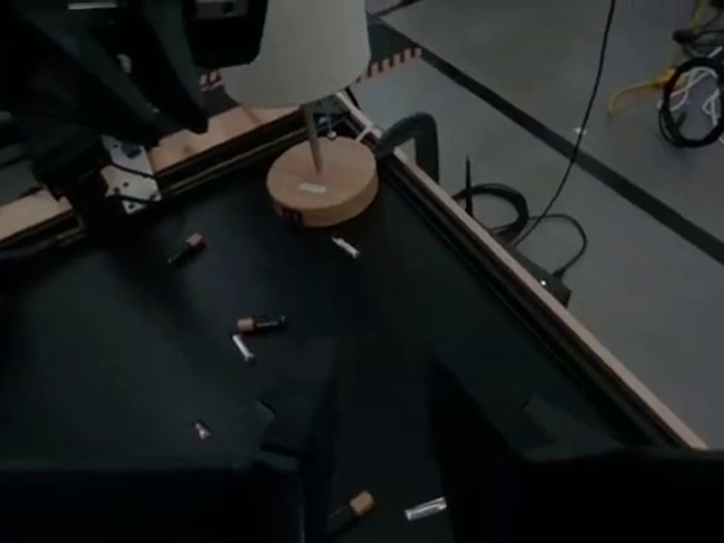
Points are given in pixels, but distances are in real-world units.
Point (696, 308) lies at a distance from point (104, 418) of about 1.5 meters.
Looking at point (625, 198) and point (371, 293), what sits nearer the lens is point (371, 293).
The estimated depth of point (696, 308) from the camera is 1.4 meters.
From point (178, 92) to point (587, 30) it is 2.7 meters.
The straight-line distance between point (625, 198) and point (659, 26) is 1.1 meters.
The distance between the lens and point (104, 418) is 0.5 meters.
